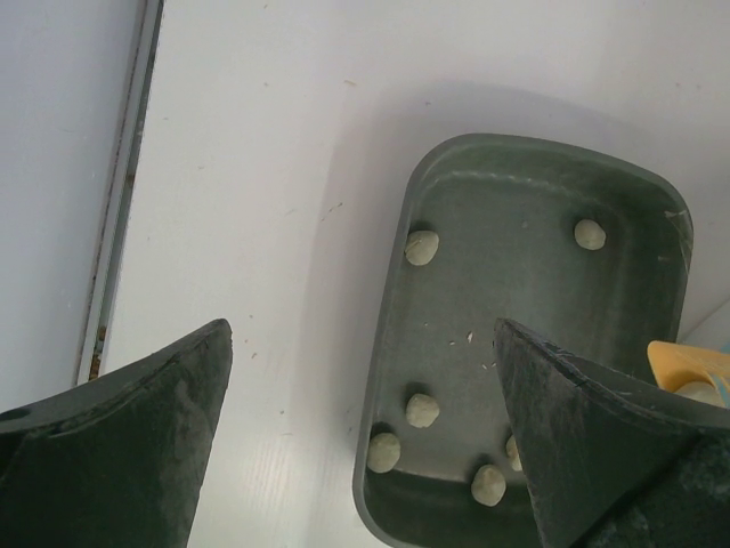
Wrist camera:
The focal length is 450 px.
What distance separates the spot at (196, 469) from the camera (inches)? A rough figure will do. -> 5
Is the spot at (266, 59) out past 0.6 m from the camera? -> no
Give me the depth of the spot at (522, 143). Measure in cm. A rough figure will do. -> 35
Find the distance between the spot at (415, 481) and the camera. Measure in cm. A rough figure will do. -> 42
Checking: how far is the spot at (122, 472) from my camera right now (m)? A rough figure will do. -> 0.08
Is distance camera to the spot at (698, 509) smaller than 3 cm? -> no
